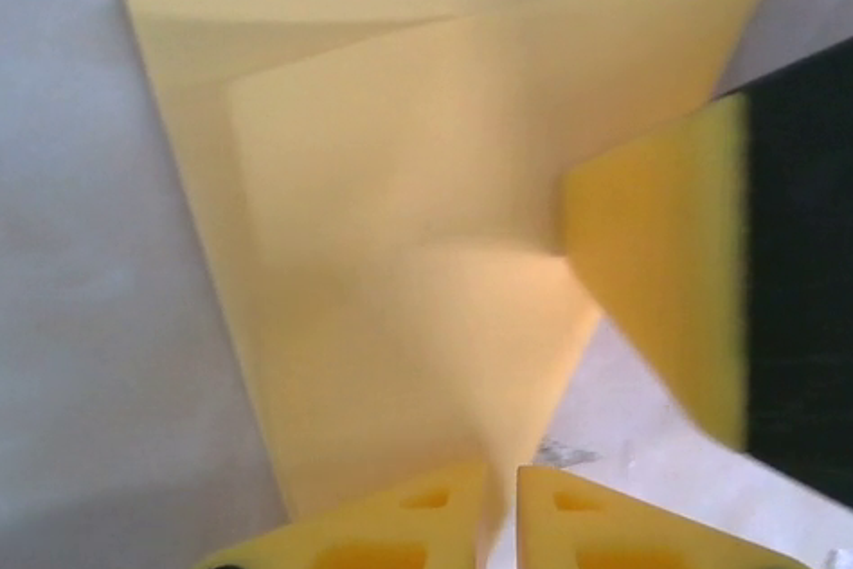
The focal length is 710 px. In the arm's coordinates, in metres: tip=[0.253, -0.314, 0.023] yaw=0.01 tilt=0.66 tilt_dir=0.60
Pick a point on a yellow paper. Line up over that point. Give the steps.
Yellow paper: pixel (405, 6)
Spot straight below the gripper: (476, 475)
Offset right in the picture ≈ -0.010 m
Offset up in the picture ≈ 0.063 m
Picture right, in the arm's axes = (cos(yaw), sin(yaw)) = (cos(0.01), sin(0.01)) = (1.000, 0.010)
Picture up, in the arm's axes = (-sin(yaw), cos(yaw)) = (-0.010, 1.000)
Move = offset right × picture right + offset up × picture up = -0.010 × (1.000, 0.010) + 0.063 × (-0.010, 1.000) = (-0.011, 0.063) m
Target = tip + move = (0.253, -0.314) + (-0.011, 0.063) = (0.242, -0.251) m
Distance to move = √((-0.011)² + 0.063²) = 0.064 m
Already lined up (within 0.02 m)? 0.064 ≥ 0.02, so no
